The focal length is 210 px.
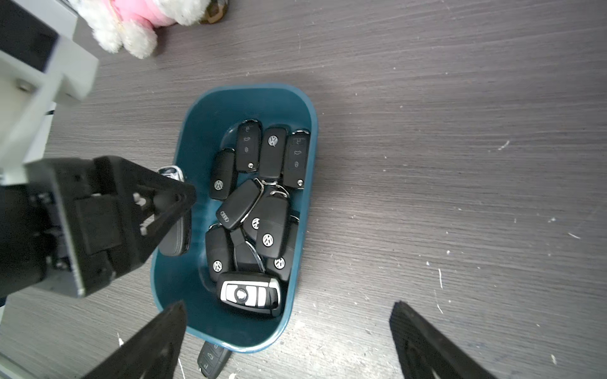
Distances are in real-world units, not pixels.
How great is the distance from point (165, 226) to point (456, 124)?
0.288 meters

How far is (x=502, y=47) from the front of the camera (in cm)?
22.1

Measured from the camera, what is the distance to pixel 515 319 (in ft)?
0.613

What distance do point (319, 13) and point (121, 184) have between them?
12.42 inches

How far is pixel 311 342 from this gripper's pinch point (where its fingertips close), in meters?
0.180

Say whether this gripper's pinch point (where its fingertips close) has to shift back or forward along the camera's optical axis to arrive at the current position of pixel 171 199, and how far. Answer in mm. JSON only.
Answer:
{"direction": "forward", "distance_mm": 83}

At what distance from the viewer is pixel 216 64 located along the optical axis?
344 mm

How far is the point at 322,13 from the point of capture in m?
0.296

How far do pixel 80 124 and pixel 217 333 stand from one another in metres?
0.515

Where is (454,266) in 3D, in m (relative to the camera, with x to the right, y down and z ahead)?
(0.155, 0.069, 0.206)

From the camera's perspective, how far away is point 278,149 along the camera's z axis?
0.847 feet

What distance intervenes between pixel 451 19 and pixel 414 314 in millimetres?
307

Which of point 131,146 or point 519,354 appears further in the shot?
point 131,146

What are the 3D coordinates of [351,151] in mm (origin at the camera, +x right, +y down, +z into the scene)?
(68, -44, 254)

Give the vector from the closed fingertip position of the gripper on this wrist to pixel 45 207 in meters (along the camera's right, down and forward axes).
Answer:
(-0.130, -0.042, 0.014)

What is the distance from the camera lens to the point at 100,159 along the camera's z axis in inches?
4.98

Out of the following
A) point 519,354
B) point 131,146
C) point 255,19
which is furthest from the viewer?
point 131,146

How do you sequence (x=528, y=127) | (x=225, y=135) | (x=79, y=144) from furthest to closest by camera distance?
(x=79, y=144) > (x=225, y=135) > (x=528, y=127)

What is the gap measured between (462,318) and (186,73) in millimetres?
485

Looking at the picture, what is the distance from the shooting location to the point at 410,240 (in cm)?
22.1

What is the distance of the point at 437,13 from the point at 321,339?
0.372 meters

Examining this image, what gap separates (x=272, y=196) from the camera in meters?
0.250

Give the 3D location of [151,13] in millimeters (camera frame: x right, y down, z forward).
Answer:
(-233, -269, 345)

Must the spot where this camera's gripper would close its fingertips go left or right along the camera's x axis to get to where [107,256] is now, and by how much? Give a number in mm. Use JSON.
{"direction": "left", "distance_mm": 106}

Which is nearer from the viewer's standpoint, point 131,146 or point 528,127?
point 528,127

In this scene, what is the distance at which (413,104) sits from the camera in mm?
240

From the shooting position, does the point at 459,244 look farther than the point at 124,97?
No
